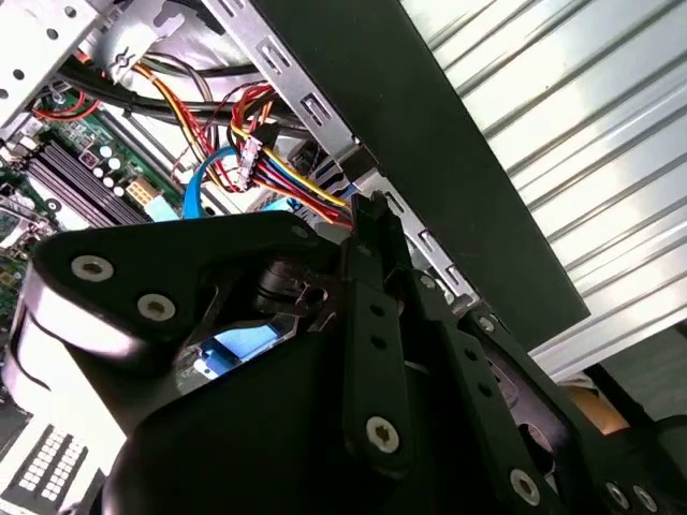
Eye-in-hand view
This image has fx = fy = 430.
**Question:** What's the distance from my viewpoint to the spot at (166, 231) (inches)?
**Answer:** Approximately 3.4 inches.

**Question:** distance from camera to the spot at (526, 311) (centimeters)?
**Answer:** Its depth is about 19.3 centimeters.

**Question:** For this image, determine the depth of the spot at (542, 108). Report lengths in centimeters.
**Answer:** It's 31.9 centimeters away.

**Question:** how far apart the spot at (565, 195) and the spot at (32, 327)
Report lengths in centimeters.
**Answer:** Straight line: 38.0 centimeters.

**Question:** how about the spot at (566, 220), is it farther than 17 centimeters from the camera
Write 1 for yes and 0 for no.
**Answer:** 1

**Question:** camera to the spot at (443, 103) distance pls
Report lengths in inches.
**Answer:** 5.7 inches, roughly.

